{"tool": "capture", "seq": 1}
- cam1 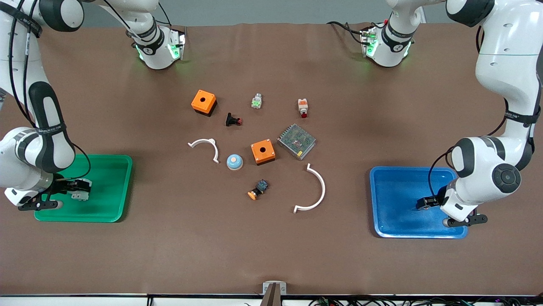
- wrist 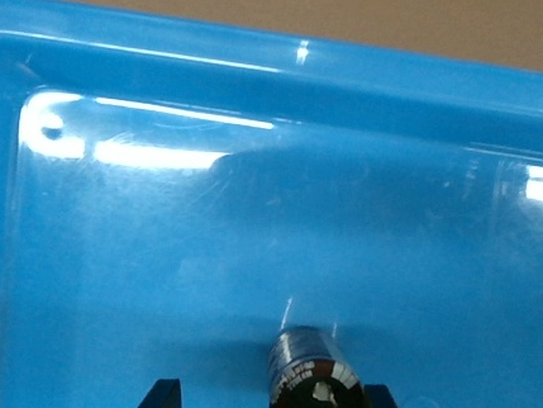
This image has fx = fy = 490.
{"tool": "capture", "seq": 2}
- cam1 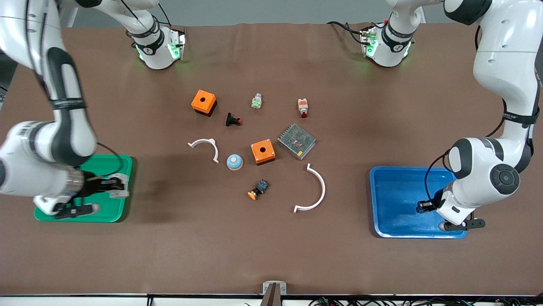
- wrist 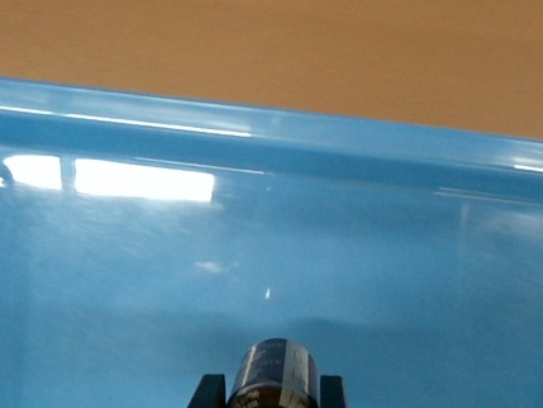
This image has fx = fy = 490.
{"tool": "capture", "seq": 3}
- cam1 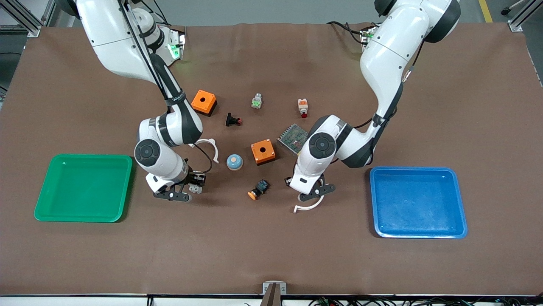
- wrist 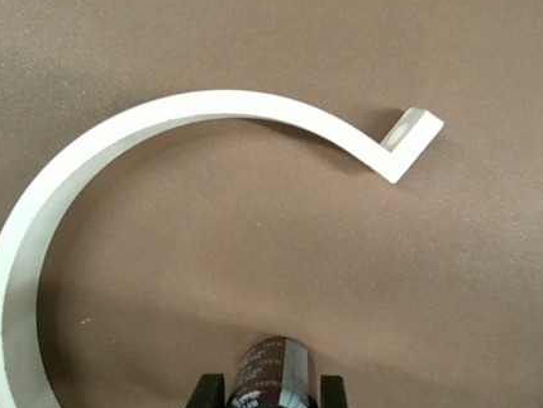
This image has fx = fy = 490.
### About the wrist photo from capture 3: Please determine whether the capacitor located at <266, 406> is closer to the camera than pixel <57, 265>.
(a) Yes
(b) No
a

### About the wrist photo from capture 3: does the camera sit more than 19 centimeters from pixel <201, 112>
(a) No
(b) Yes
a

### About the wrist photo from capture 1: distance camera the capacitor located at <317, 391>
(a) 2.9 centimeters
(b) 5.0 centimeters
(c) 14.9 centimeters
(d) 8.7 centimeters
c

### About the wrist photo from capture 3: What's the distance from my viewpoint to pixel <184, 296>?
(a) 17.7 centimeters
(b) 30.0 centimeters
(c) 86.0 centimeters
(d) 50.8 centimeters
a

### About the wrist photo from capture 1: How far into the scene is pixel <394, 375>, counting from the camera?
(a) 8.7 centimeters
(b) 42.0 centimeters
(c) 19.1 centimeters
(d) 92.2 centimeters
c

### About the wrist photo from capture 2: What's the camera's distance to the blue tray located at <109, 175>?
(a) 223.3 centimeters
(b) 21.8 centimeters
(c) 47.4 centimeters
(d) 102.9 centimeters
b

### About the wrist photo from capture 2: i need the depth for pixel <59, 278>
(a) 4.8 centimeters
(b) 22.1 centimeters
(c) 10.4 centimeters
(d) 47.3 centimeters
b

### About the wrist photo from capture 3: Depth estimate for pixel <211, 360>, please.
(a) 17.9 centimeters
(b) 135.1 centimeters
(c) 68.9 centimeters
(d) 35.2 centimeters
a

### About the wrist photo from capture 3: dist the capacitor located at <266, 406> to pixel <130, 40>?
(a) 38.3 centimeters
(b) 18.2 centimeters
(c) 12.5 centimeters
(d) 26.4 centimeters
c

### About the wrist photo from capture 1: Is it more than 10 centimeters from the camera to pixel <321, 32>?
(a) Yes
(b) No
a

